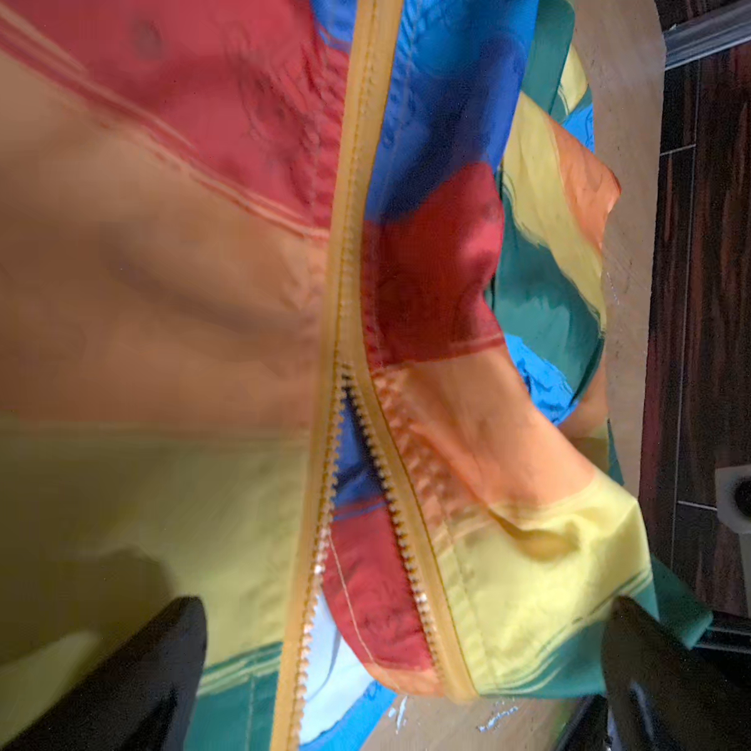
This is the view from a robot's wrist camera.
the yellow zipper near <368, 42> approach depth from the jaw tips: 9.9 cm
